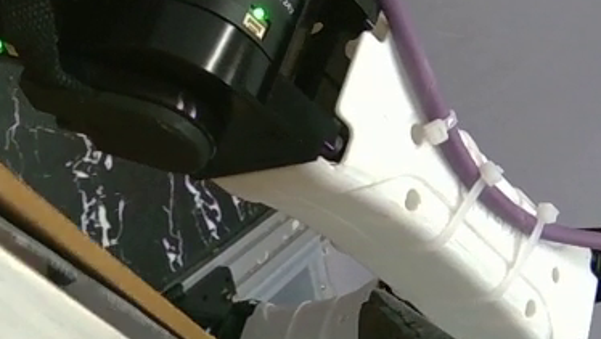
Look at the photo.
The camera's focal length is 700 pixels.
Operator: From where this photo was taken, how far away is the spot at pixel column 113, row 36?
Robot: 18.0 centimetres
Operator: How far off is the spot at pixel column 482, row 130 from whoever took this picture?
Robot: 74.6 centimetres
Operator: Estimate how far the spot at pixel column 193, row 105 lies from the spot at pixel column 415, row 166 in the physical scene.
Robot: 8.6 centimetres
Operator: What's nearer the camera in this picture, the spot at pixel column 407, row 127 or the spot at pixel column 500, row 217?
Robot: the spot at pixel column 407, row 127
